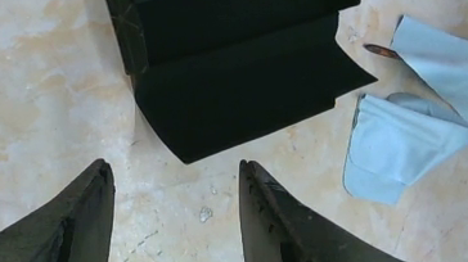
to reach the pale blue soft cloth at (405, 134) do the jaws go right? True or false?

true

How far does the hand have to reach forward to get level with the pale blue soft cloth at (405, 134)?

Around 0.139 m forward.

